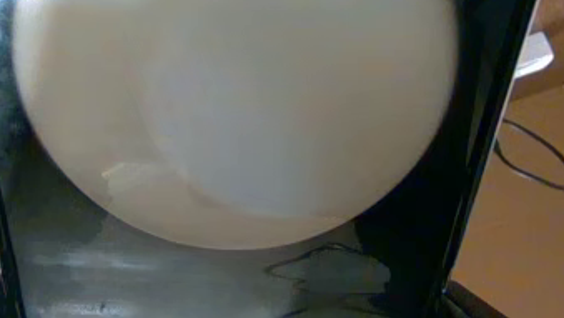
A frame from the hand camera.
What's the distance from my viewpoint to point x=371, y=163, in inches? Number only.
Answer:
3.1
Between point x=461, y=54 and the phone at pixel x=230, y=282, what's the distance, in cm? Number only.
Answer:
5.0
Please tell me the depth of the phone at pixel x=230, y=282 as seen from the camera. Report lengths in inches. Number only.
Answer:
3.5
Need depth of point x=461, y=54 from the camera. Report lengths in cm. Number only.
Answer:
7.3
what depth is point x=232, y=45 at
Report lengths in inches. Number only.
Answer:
2.7
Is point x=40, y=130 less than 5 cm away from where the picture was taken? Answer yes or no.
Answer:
No.
